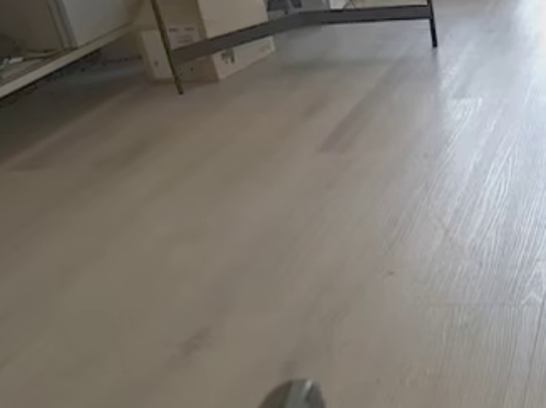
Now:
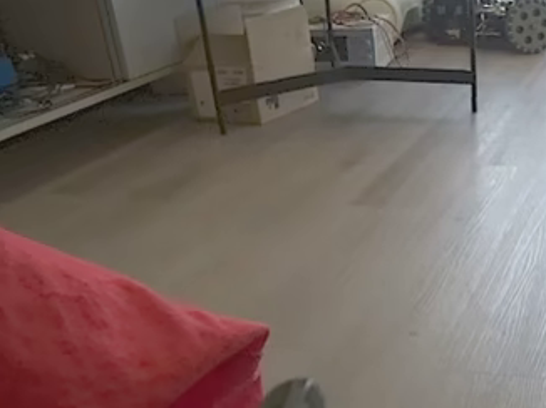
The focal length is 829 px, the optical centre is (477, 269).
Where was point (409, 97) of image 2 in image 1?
[368, 38]
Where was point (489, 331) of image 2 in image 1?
[467, 263]
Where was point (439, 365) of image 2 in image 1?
[419, 300]
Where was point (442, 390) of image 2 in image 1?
[424, 324]
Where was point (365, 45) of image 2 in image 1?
out of view
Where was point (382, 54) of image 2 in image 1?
out of view
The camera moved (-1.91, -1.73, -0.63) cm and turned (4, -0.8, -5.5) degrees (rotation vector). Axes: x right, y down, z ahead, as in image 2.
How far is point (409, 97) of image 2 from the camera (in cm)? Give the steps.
Same point in image 1: (368, 38)
Lens distortion: small
Without the rotation = (368, 38) rotated by (-4, 0.8, 5.5) degrees = (401, 91)
Parallax in x = 401 − 409 = -8 px, too small to triangulate
Estimated depth ≈ 268.6 cm
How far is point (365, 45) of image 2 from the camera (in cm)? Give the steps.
Same point in image 1: out of view, so can't triangulate
Estimated depth ≈ 299.0 cm
